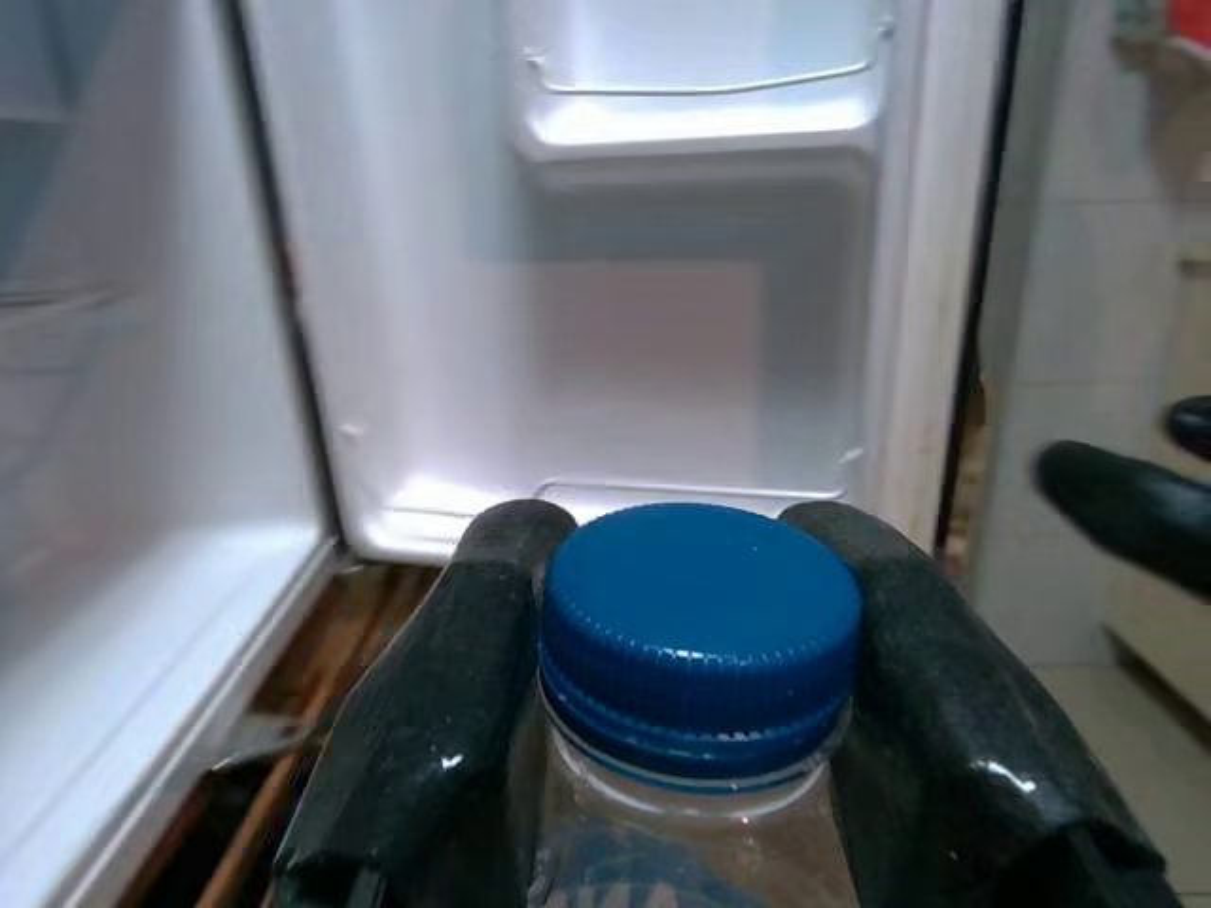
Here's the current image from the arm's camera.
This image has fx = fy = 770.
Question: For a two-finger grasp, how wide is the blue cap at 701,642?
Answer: 2.7 centimetres

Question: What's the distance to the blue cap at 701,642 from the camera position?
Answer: 6.2 centimetres

